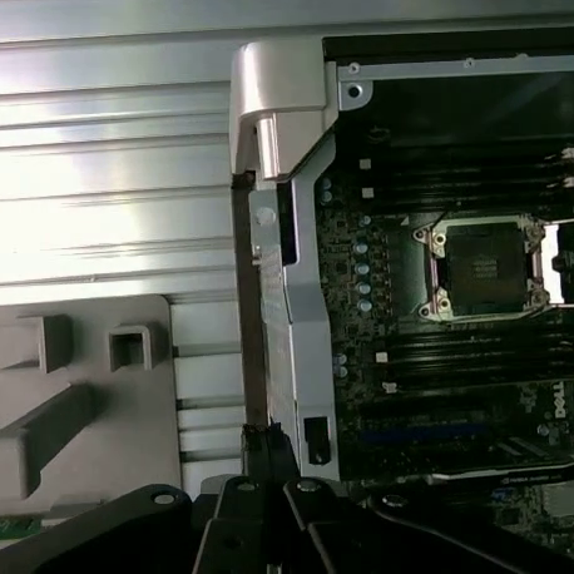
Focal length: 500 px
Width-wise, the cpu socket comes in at 0.083 m.
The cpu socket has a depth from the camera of 0.359 m.
